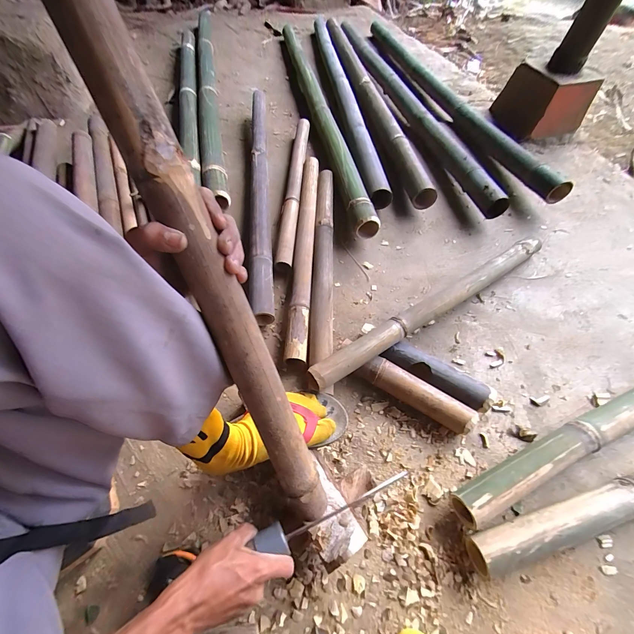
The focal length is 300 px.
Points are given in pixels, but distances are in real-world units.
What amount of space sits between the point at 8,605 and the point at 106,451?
14.9 centimetres

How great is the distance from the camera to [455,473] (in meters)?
0.527

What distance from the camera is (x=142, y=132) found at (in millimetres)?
229

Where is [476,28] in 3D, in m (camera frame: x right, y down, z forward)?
(0.713, -1.293, 1.344)

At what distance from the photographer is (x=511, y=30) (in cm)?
127.6

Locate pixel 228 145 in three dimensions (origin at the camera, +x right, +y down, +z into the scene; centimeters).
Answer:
(-32.1, -62.2, 109.0)

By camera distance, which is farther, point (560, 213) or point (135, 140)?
point (560, 213)

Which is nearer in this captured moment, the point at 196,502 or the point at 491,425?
the point at 196,502

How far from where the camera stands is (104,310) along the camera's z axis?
0.178 metres

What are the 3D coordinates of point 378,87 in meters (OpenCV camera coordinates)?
(0.258, -0.965, 1.264)

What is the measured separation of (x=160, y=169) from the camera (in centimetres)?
23.8

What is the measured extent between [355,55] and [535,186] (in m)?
1.269

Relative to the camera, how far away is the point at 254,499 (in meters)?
0.502

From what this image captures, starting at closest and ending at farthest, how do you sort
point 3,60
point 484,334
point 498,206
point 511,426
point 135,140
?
point 135,140
point 511,426
point 484,334
point 498,206
point 3,60

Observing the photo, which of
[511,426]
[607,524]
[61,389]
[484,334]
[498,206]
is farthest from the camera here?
[498,206]

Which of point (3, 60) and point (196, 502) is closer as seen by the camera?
point (196, 502)

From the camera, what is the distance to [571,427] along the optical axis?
1.731 ft

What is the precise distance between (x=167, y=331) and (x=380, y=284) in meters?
0.575

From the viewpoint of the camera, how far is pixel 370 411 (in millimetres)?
582

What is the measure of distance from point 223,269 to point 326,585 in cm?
48.6

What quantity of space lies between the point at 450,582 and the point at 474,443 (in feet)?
0.705

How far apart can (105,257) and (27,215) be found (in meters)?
0.037

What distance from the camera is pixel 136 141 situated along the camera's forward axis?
0.228 meters
